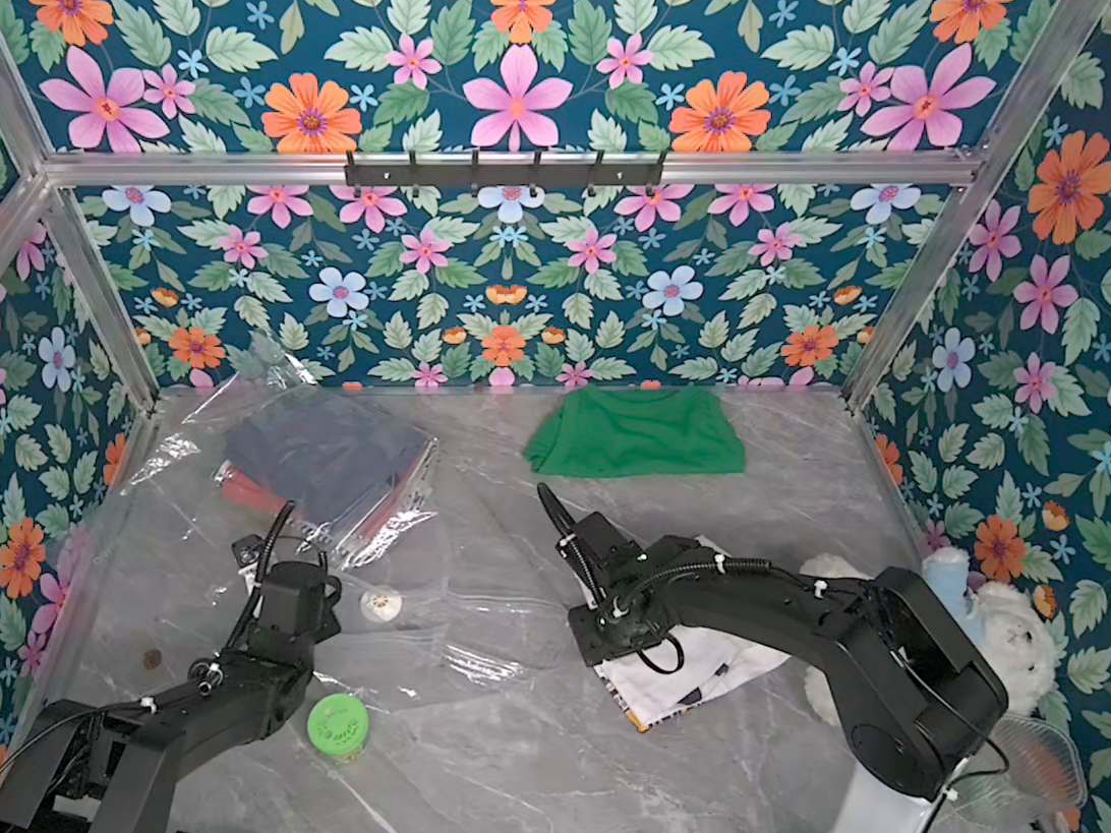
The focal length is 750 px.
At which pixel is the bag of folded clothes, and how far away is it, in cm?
(353, 469), 102.4 cm
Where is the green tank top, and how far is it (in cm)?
(593, 438), 113.1 cm
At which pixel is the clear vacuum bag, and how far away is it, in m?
(471, 609), 0.903 m
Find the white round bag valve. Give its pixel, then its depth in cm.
(379, 605), 96.4 cm
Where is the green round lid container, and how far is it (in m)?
(338, 721), 0.836 m
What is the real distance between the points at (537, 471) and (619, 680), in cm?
33.7
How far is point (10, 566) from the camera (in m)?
0.92
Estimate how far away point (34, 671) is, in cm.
97.2
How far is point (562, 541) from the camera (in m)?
0.77
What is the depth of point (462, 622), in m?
0.97
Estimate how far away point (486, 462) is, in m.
1.14
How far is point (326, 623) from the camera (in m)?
0.85
